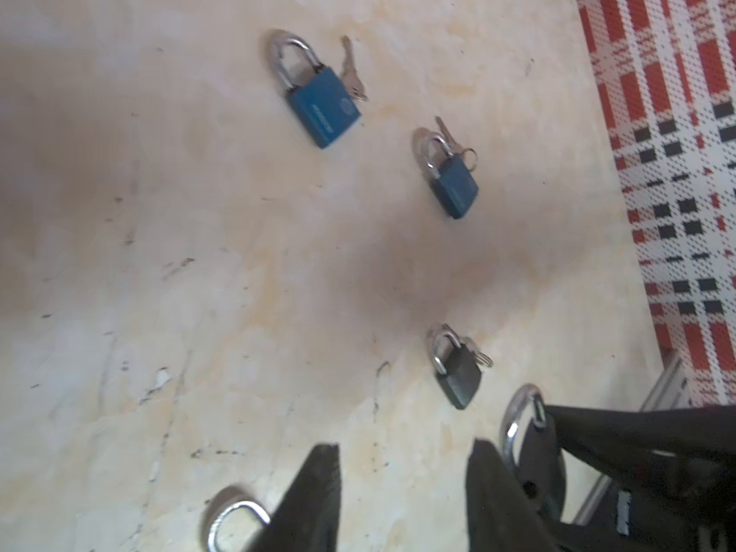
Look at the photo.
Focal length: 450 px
To avoid the small blue padlock @ (456, 188), the gripper should sidestep left.
For the dark padlock @ (456, 356) versus the small blue padlock @ (456, 188) in the camera frame, the vertical direction is down.
Direction to move the gripper sideways, toward the dark padlock @ (456, 356): right.
